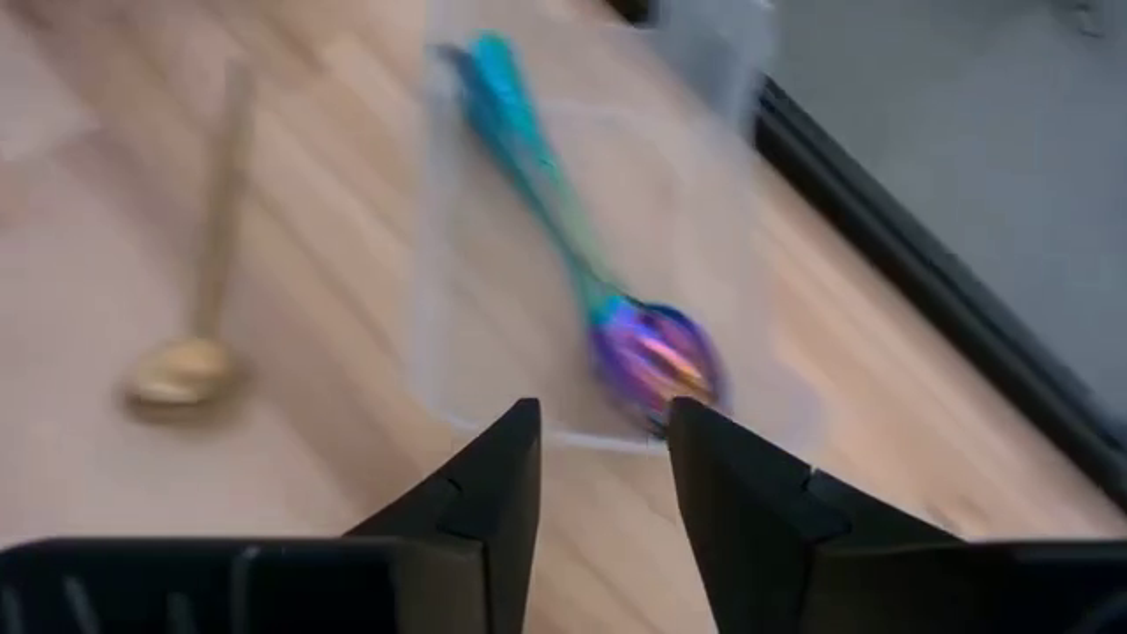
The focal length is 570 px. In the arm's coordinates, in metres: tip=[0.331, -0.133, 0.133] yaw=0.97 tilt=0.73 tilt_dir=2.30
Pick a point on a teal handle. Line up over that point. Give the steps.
Teal handle: pixel (573, 265)
Where the gripper would land: (514, 474)
Offset right in the picture ≈ 0.026 m
Offset up in the picture ≈ 0.099 m
Picture right, in the arm's axes = (cos(yaw), sin(yaw)) = (cos(0.97), sin(0.97)) = (0.565, 0.825)
Picture up, in the arm's axes = (-sin(yaw), cos(yaw)) = (-0.825, 0.565)
Move = offset right × picture right + offset up × picture up = 0.026 × (0.565, 0.825) + 0.099 × (-0.825, 0.565) = (-0.067, 0.077) m
Target = tip + move = (0.331, -0.133) + (-0.067, 0.077) = (0.264, -0.056) m
Length of the move = √((-0.067)² + 0.077²) = 0.102 m
Lined up to begin with (within 0.02 m)? 0.102 ≥ 0.02, so no
